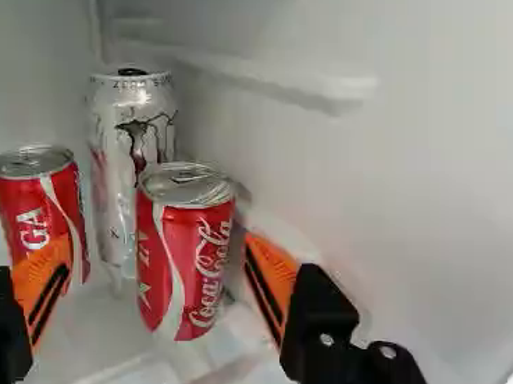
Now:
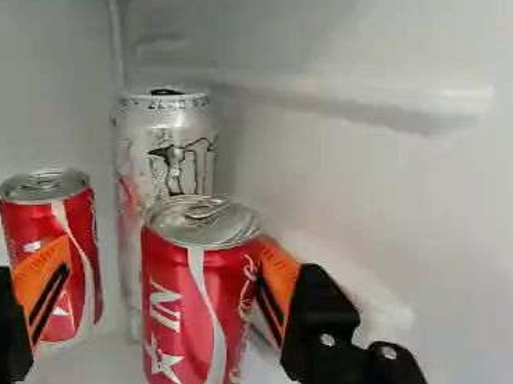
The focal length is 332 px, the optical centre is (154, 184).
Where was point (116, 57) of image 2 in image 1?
[94, 31]
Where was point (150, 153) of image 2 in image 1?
[116, 128]
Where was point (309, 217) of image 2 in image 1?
[250, 182]
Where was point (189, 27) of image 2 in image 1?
[157, 6]
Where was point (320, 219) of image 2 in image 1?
[258, 184]
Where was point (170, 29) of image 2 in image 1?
[141, 7]
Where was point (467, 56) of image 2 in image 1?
[357, 51]
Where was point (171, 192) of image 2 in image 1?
[137, 161]
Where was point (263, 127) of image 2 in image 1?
[216, 103]
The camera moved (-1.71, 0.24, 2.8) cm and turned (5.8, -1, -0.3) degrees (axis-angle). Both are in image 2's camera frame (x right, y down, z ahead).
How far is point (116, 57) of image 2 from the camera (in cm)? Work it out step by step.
Match in image 1: (94, 31)
Lens distortion: small
Without the rotation = (94, 31) rotated by (-5.8, 1, 0.3) degrees = (103, 70)
Shift in x = 103 - 116 = -13 px
Pixels from centre = 103 - 154 = -51 px
Depth = (focal length · move right - pixels from centre · move ahead) / shift = (332 · (-1.71) - (-51) · 2.8) / (-13) = (-567.72 - (-142.8)) / (-13) = -424.92 / (-13) = 32.7 cm
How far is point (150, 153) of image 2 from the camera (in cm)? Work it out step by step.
Match in image 1: (116, 128)
Lens distortion: small
Without the rotation = (116, 128) rotated by (-5.8, 1, 0.3) degrees = (122, 162)
Shift in x = 122 - 150 = -28 px
Pixels from centre = 122 - 154 = -32 px
Depth = (focal length · move right - pixels from centre · move ahead) / shift = (332 · (-1.71) - (-32) · 2.8) / (-28) = (-567.72 - (-89.6)) / (-28) = -478.12 / (-28) = 17.1 cm
